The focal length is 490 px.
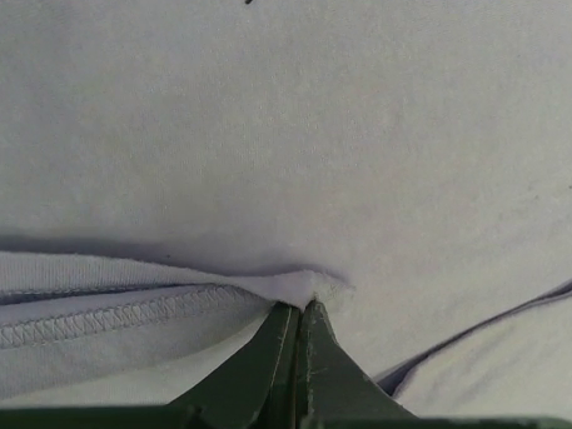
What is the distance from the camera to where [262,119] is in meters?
0.136

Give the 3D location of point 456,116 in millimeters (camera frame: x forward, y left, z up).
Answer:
(151, -54, 31)

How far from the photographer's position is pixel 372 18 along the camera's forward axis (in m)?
0.132

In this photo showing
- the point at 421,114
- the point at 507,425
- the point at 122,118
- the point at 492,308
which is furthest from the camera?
the point at 492,308

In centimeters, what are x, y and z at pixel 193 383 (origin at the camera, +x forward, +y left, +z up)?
(16.5, 3.1, -5.7)

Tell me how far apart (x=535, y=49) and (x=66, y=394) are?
181 mm

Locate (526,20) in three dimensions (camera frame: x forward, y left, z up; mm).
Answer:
(143, -73, 59)

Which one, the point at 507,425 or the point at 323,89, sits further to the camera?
the point at 323,89

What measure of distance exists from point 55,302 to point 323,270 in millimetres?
80

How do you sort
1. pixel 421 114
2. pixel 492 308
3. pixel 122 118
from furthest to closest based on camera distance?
pixel 492 308
pixel 421 114
pixel 122 118

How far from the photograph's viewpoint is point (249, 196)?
14.5 cm

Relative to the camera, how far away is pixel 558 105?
0.522 ft

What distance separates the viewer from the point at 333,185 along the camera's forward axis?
15.0cm

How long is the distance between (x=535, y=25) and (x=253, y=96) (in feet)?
0.295

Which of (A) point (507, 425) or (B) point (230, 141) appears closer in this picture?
(A) point (507, 425)

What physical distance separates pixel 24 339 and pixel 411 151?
0.408 ft

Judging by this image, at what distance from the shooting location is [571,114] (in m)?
0.162

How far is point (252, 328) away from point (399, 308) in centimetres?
5.7

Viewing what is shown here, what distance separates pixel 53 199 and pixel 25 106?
24 mm

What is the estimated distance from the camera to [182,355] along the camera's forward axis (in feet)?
0.519

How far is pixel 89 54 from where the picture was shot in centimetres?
11.9

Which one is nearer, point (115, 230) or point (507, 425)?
point (507, 425)

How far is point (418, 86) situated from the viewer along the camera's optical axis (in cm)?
14.4
